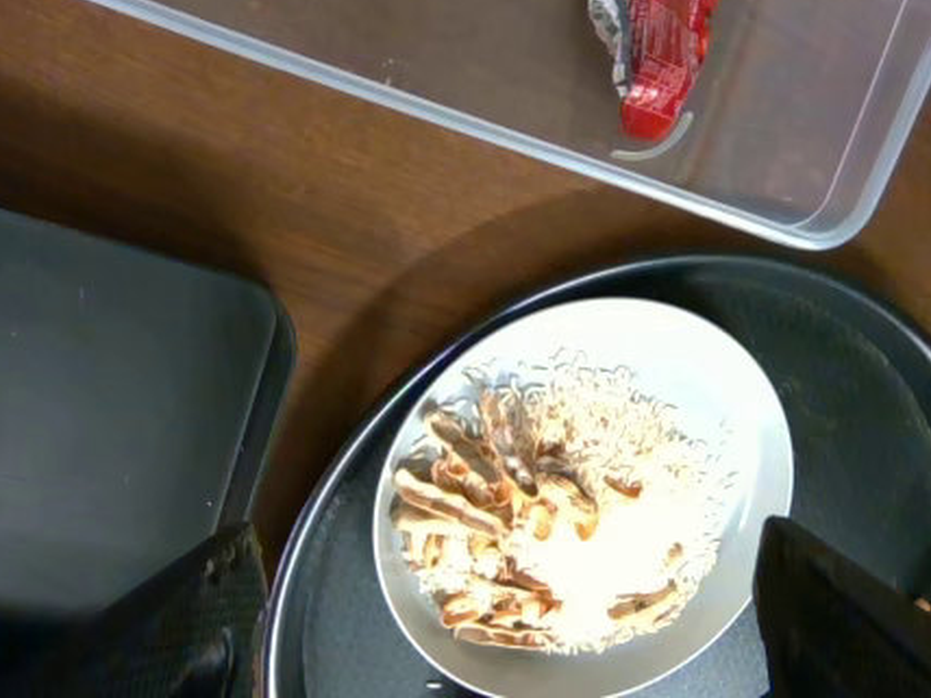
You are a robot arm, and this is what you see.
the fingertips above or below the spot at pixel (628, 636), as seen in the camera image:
above
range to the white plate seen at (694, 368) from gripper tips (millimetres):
230
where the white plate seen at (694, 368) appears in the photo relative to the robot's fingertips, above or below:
above
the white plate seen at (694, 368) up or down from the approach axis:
down
